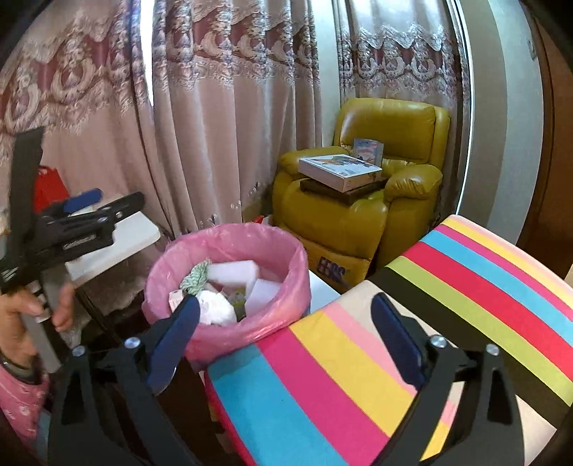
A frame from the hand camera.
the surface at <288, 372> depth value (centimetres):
19.3
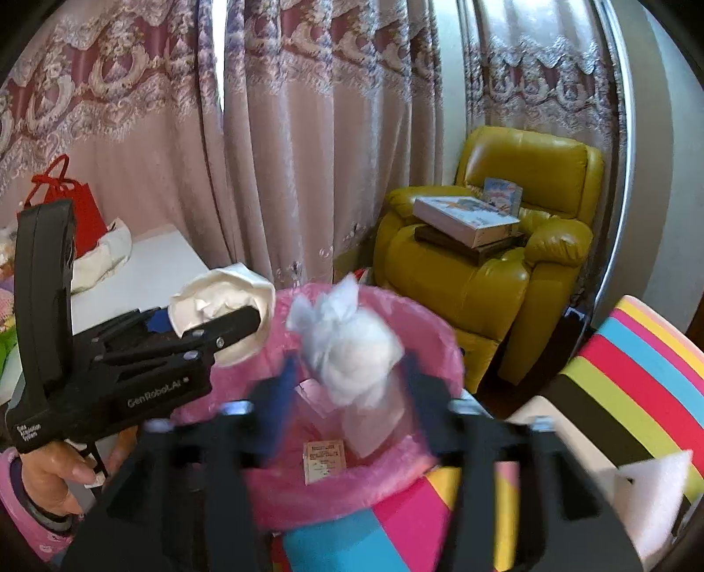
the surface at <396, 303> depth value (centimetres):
27.2
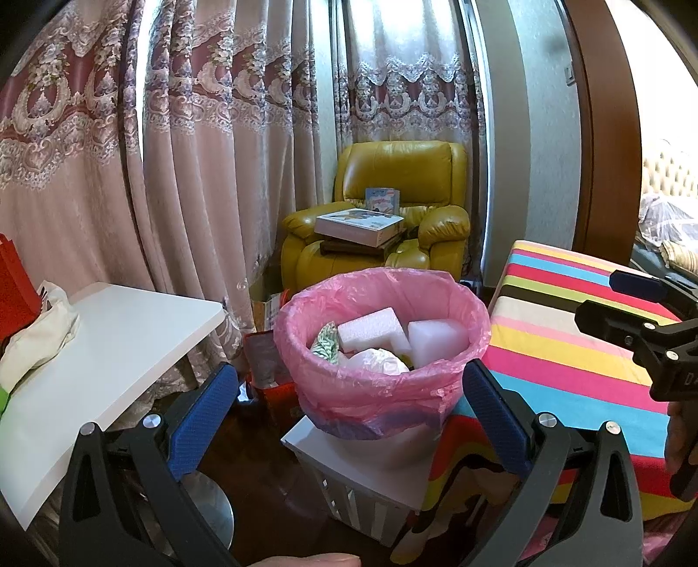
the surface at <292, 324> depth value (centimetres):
31.3
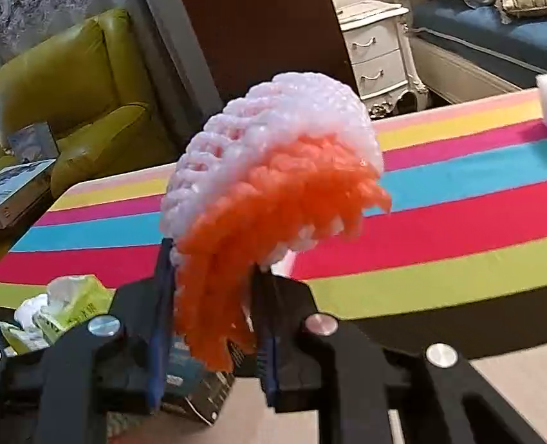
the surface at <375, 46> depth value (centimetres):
143.8
